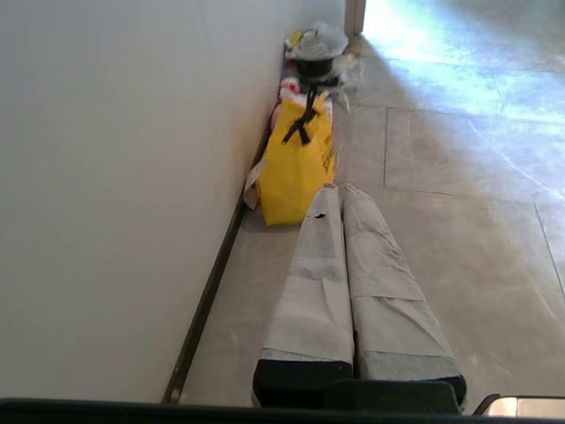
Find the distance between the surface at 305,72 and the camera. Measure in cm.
approximately 131.4 cm
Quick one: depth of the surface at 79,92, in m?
approximately 0.406 m
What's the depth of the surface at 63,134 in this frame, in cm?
approximately 39.1 cm
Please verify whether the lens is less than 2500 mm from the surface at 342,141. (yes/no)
yes
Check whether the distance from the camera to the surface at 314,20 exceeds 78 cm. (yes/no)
yes
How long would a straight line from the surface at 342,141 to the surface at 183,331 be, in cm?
approximately 76.7 cm
